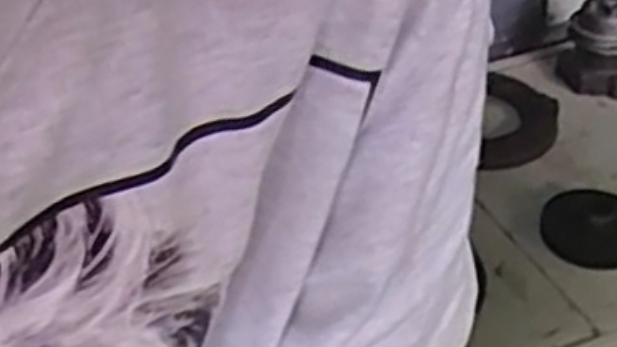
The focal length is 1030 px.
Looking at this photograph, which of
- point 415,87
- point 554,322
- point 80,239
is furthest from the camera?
point 554,322

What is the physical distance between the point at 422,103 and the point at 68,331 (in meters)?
0.111

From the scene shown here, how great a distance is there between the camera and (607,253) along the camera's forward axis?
1315mm

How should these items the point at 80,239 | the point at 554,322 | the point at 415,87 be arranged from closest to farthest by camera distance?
the point at 80,239
the point at 415,87
the point at 554,322

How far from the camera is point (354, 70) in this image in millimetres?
270

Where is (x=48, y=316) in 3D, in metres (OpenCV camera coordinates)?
(-0.063, 0.035, 0.262)

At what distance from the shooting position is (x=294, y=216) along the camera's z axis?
11.65 inches

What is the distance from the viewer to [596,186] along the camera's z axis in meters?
1.402

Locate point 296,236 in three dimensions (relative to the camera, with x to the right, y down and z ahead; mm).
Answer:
(-3, 18, 298)

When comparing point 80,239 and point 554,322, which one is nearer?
point 80,239

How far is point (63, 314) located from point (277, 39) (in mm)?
86

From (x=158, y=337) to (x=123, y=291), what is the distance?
0.079 ft

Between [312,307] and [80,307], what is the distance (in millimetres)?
79

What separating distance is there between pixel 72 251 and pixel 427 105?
0.341 feet

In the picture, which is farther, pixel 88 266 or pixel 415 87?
pixel 415 87

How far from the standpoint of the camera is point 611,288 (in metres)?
1.247

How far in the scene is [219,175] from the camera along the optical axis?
269mm

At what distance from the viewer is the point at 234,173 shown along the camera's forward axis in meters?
0.270

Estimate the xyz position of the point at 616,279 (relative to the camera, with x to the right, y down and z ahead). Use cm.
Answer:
(38.1, 13.2, 125.9)

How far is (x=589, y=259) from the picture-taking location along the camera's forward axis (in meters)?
1.308

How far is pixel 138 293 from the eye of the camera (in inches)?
10.53

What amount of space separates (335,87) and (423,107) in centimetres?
3.1
